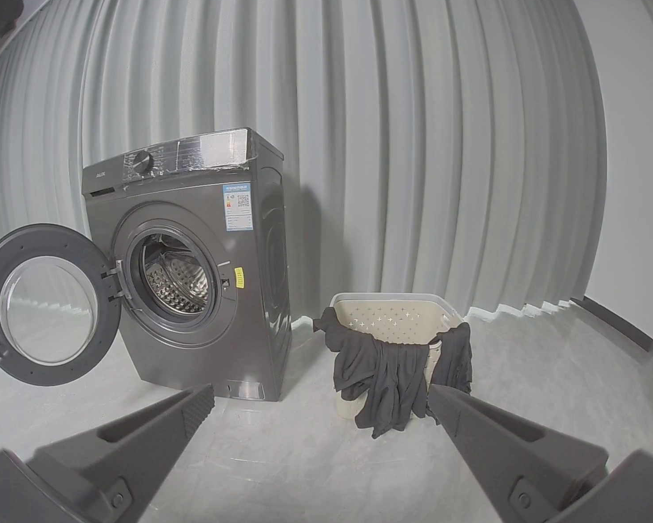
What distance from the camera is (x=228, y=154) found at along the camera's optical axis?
1.551 feet

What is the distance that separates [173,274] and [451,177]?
132.5cm

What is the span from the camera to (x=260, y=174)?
1.815 feet

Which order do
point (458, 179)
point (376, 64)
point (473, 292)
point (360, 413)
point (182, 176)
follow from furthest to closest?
point (473, 292) → point (458, 179) → point (376, 64) → point (360, 413) → point (182, 176)

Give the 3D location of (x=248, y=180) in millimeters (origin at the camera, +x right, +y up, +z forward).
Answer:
(-178, 187, 499)

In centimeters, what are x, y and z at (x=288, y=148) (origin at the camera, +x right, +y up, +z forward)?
(-16.9, 51.1, 97.8)

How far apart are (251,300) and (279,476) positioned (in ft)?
1.62

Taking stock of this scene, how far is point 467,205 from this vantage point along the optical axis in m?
1.09

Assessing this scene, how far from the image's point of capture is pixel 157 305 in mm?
657

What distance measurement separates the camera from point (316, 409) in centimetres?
69.8

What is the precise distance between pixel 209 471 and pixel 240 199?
0.74 metres

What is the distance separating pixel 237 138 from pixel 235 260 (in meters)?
0.29

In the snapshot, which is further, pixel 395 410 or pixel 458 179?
pixel 458 179

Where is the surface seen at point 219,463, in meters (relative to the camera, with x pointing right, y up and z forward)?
(-0.299, -0.571, 0.477)

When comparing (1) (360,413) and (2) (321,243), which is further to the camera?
(2) (321,243)

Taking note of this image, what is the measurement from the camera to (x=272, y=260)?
68.2cm

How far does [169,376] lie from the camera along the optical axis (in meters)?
0.68

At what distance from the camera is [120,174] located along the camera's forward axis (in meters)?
0.47

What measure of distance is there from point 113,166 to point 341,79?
996mm

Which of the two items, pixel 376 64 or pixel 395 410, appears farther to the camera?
pixel 376 64

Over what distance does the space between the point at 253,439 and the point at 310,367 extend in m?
0.38

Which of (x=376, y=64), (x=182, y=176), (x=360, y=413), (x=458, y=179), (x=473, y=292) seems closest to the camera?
(x=182, y=176)

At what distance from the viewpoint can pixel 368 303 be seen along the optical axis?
78.5cm
